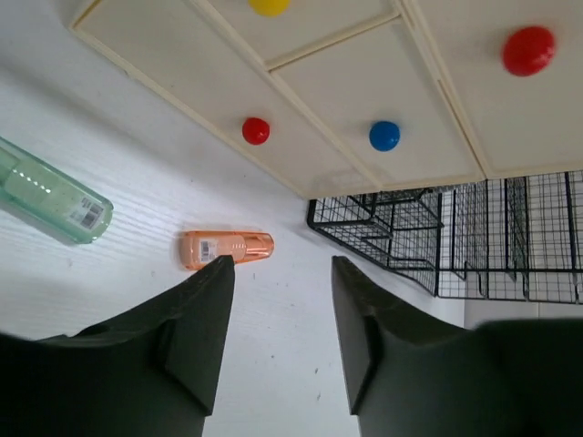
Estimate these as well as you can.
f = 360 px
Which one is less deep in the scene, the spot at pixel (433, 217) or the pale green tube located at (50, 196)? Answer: the pale green tube located at (50, 196)
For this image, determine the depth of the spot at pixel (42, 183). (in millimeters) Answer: 169 mm
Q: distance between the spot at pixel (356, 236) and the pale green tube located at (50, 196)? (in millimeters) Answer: 315 mm
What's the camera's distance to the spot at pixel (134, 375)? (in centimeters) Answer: 6.0 cm
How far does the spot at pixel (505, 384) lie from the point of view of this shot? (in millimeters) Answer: 32 mm
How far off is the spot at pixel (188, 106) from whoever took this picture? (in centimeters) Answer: 24.2 cm
